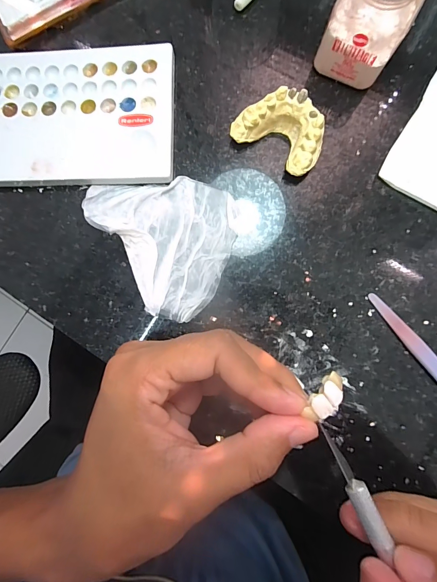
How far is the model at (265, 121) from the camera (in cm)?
19.9
